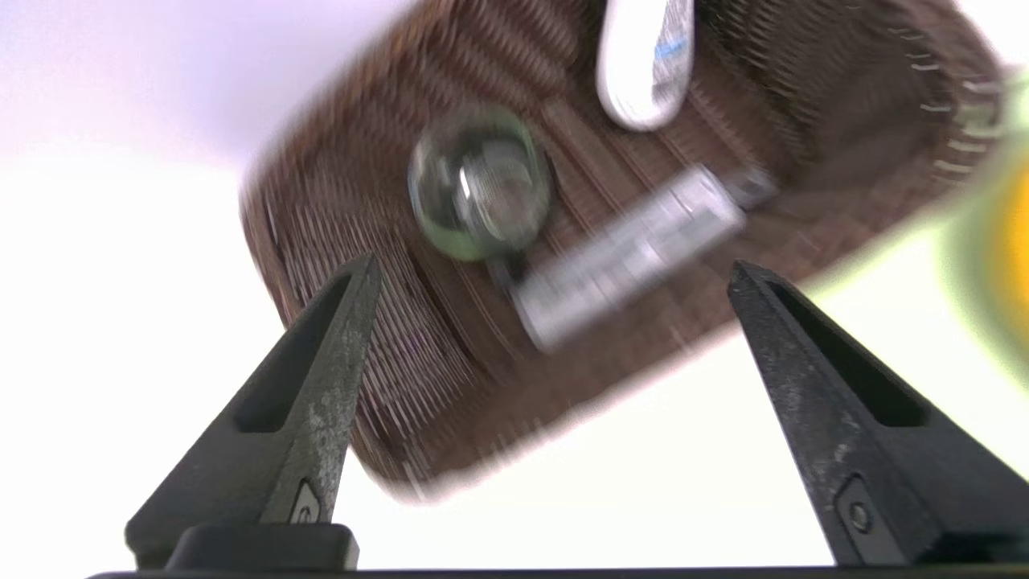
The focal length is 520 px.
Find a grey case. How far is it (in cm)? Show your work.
Location: (644, 241)
Edge pixels: (521, 323), (729, 191)
Span in pixels = sqrt((729 - 521)^2 + (323 - 191)^2) = 246 px
Physical span ≈ 14.0 cm
Distance = focal length * physical span / span in pixels = 520 * 14.0 / 246 = 29.6 cm
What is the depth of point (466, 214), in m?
0.292
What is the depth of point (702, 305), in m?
0.199
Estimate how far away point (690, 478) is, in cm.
28.9
